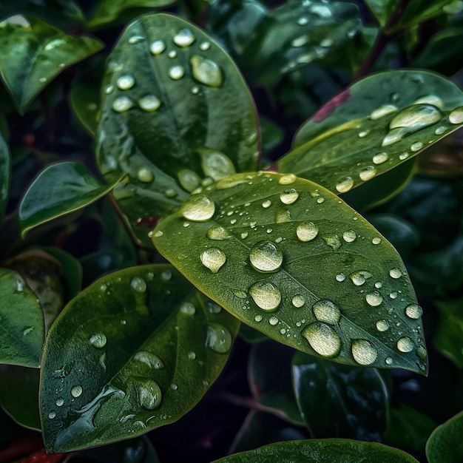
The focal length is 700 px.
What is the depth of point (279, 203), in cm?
14.0
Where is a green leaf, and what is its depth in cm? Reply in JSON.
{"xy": [299, 270], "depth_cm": 13.0}
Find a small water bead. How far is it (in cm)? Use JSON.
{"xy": [322, 339], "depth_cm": 12.3}
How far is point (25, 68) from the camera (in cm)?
17.1
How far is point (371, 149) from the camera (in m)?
0.152
